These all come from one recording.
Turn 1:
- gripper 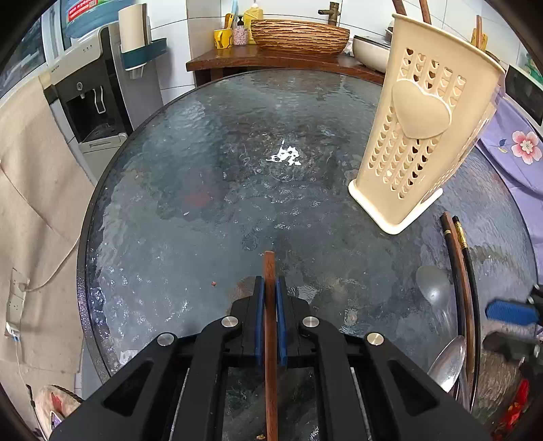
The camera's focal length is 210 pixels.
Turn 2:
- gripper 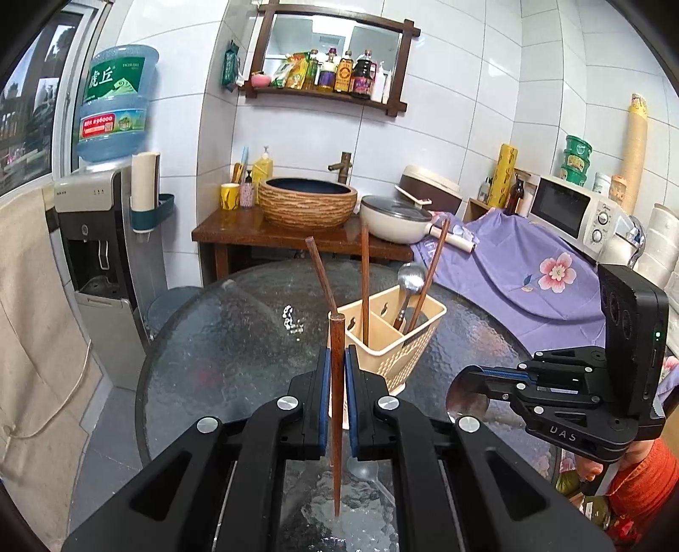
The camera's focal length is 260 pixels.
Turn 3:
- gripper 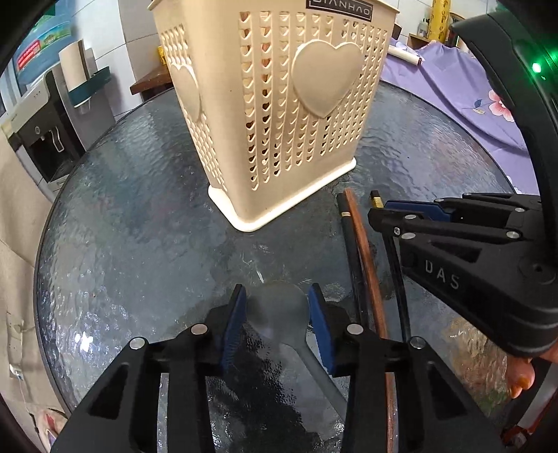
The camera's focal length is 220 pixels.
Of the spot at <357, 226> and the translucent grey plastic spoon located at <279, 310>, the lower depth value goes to the translucent grey plastic spoon located at <279, 310>.
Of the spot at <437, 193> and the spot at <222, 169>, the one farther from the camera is the spot at <437, 193>.
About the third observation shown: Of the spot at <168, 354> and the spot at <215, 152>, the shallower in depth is the spot at <168, 354>.
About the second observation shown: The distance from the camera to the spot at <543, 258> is 77 centimeters.
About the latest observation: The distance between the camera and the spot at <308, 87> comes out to 9 centimeters.
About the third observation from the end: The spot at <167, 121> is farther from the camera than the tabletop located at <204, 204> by 8 centimeters.
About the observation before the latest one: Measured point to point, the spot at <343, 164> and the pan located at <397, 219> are 42 centimeters apart.
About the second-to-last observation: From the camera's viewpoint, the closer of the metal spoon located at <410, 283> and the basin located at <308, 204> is the metal spoon.
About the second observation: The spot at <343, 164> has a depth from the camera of 107 centimeters.
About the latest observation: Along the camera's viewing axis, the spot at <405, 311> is 12 centimeters out.
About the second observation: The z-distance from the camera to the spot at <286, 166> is 113 centimeters.
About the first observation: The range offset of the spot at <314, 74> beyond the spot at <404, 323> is 28 centimeters.
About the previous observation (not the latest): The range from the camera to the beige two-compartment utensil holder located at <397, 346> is 24 centimeters.
